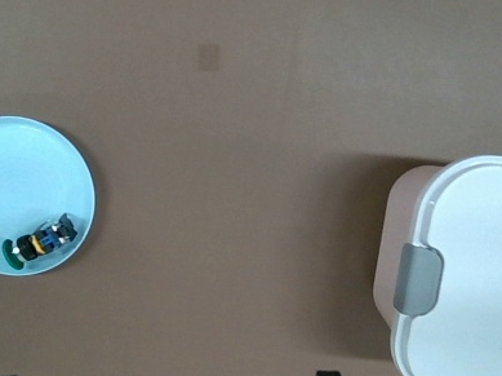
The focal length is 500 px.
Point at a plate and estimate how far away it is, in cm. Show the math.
Position in the image: (4, 173)
Edges: (12, 116), (12, 275)
Span in pixels = 275 - 116 = 159 px
True span ≈ 18.1 cm
Depth = focal length · true span / span in pixels = 500 · 18.1 / 159 = 56.9 cm
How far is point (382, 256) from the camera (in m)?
0.568
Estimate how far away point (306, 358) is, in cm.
62.8
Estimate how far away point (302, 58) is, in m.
0.564
